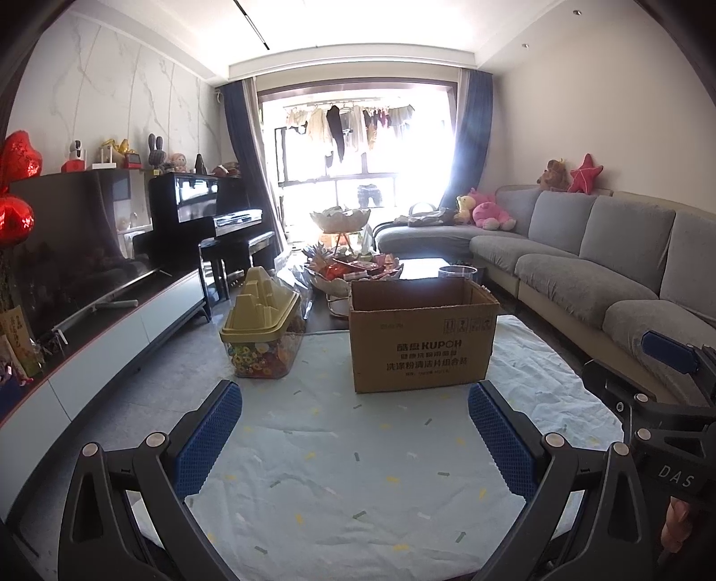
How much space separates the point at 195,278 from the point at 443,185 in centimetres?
256.9

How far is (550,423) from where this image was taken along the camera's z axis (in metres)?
0.31

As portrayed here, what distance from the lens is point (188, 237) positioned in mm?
1568

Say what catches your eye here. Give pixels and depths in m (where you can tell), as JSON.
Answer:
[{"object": "tiered white dish", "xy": [340, 224], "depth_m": 0.773}, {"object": "yellow castle-shaped lid", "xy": [262, 324], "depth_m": 0.464}, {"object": "pale blue cloth", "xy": [358, 456], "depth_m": 0.319}, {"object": "open brown cardboard box", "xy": [423, 335], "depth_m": 0.396}, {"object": "piano", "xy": [202, 224], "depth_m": 1.543}, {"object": "TV console", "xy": [112, 322]}]

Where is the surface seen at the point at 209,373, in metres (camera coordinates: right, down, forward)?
(-0.729, 0.350, 1.218)

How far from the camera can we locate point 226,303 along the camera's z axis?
214.8 centimetres

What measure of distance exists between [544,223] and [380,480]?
2.22 metres

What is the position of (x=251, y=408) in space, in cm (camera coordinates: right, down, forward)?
(-17.3, 17.4, 41.4)

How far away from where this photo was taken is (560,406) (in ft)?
1.10

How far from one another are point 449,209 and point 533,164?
1.05 m

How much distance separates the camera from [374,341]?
40.1cm

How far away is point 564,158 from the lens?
157.5cm

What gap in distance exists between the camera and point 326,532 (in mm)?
215

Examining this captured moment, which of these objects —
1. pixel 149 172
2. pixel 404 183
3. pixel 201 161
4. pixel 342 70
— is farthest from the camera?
pixel 404 183

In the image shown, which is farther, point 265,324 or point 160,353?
point 160,353

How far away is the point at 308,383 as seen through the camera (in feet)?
1.56

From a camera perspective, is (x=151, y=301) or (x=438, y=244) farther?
(x=438, y=244)

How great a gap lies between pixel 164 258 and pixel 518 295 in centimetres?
233.9
